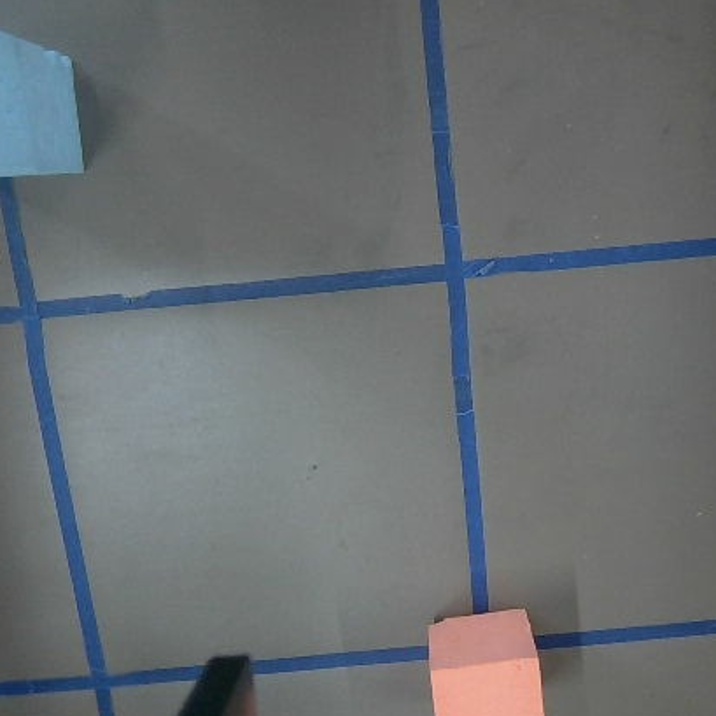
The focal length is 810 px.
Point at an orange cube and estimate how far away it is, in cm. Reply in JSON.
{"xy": [485, 666], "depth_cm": 45.0}
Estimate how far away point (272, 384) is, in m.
0.474
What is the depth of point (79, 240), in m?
0.456
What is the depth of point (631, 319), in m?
0.468
